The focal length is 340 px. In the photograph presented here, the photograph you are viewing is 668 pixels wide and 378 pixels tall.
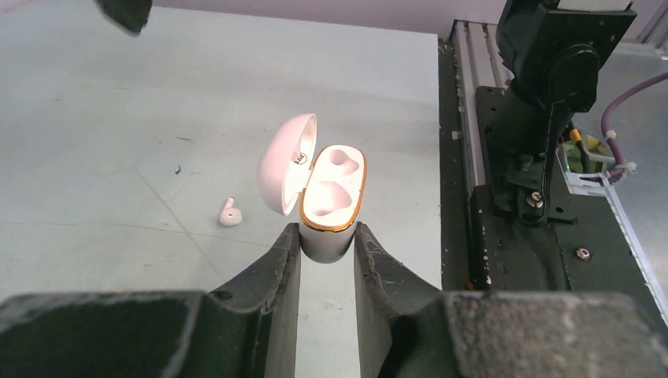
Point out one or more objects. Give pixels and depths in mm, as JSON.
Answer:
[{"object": "white earbud", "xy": [229, 213], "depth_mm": 290}, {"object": "white charging case", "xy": [331, 198], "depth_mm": 130}]

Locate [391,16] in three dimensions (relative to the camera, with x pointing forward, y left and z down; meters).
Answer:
(0.579, -0.095, -0.297)

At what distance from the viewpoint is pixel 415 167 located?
338 millimetres

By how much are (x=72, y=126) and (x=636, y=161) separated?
0.60 meters

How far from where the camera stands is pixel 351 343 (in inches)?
8.90

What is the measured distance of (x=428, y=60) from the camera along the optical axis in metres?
0.48

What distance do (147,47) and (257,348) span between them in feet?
1.83

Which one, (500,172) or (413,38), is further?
(413,38)

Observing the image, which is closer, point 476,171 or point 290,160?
point 290,160

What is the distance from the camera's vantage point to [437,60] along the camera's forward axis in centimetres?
48.2

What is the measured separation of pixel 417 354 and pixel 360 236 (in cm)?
7.4

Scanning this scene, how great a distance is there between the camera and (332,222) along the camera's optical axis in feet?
0.40

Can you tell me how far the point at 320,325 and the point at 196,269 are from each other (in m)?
0.10

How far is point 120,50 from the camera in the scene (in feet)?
1.58

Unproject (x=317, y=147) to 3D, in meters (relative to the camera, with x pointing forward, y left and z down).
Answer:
(0.355, 0.020, -0.044)

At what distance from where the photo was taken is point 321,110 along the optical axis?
15.63 inches

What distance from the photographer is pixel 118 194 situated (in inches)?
12.05

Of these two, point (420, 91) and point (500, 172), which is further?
point (420, 91)
